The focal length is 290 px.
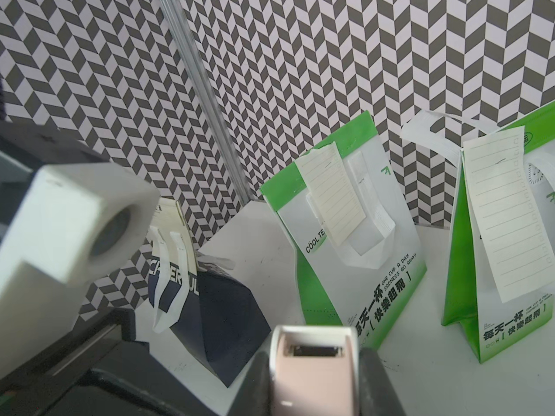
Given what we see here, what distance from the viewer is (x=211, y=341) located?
0.400 metres

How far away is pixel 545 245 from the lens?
25.7 cm

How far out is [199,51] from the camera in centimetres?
68.5

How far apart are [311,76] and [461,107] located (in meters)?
0.262

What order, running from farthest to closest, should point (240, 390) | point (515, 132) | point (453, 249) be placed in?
point (453, 249) > point (515, 132) > point (240, 390)

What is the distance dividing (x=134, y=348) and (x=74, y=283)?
5.1cm

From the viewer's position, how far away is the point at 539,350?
341 mm

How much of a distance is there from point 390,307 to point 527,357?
16.5cm

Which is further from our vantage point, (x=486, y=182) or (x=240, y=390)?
(x=486, y=182)

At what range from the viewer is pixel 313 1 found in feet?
1.529

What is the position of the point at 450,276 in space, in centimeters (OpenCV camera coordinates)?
(20.4, 7.4, 33.1)

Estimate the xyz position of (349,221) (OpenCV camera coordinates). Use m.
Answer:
(0.095, 0.015, 0.370)

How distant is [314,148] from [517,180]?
0.203m

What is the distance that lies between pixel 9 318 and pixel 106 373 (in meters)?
0.037

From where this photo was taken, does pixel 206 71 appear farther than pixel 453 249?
Yes

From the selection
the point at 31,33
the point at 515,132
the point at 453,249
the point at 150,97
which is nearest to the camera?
the point at 515,132

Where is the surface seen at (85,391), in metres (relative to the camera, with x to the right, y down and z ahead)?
(-0.064, 0.058, 0.106)

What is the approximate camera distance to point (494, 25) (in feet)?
1.144

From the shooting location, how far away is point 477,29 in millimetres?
362

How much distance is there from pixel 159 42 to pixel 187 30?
0.216 feet

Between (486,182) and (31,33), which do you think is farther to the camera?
(31,33)

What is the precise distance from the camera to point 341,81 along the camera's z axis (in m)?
0.516

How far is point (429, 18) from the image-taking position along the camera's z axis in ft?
1.270
